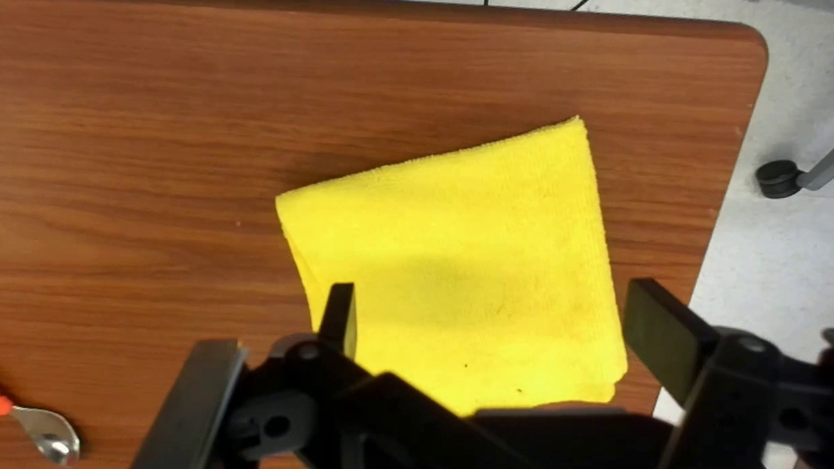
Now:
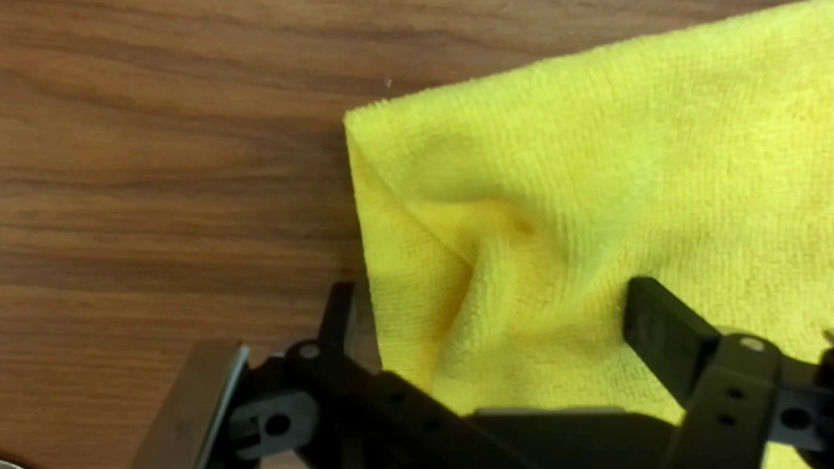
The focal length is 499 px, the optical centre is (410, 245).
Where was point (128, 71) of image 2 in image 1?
[94, 216]
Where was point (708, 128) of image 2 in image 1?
[418, 255]
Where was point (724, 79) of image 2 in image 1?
[420, 233]
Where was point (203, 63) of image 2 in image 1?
[135, 212]
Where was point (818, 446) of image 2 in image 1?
on the gripper
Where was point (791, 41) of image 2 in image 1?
[456, 214]
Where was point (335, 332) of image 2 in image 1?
on the gripper
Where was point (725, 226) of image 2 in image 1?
[433, 306]
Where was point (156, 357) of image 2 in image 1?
[126, 360]
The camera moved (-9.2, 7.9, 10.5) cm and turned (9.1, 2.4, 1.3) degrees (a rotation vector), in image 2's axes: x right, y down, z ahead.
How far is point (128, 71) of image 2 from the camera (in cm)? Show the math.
Match in image 1: (94, 216)
Lens distortion: small
Without the rotation = (94, 216) rotated by (-9.1, -2.4, -1.3) degrees = (63, 303)
Disparity in y = 303 - 71 = 232 px
Pixels from centre = 303 - 245 = 58 px
Depth = (focal length × move down - pixels from centre × move ahead) / disparity = (499 × 7.9 - 58 × 10.5) / 232 = (3942.1 - 609) / 232 = 3333.1 / 232 = 14.4 cm
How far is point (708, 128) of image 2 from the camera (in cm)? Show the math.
Match in image 1: (418, 255)
Lens distortion: small
Without the rotation = (418, 255) rotated by (-9.1, -2.4, -1.3) degrees = (398, 335)
Disparity in x = 398 - 708 = -310 px
Pixels from centre = 398 - 410 = -12 px
Depth = (focal length × move right - pixels from centre × move ahead) / disparity = (499 × (-9.2) - (-12) × 10.5) / (-310) = (-4590.8 - (-126)) / (-310) = -4464.8 / (-310) = 14.4 cm
